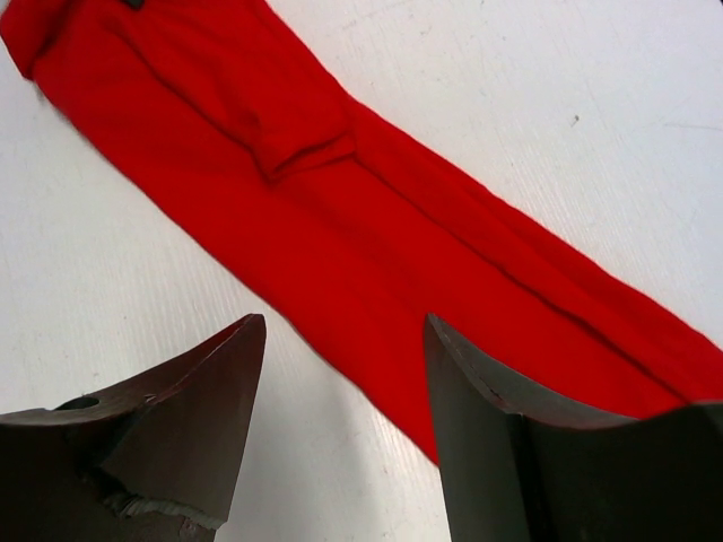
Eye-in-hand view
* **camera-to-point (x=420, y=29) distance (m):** 0.36
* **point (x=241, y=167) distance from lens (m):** 0.30
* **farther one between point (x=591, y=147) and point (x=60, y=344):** point (x=591, y=147)
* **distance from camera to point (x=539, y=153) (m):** 0.34
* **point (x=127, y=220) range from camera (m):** 0.32
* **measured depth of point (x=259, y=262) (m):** 0.31
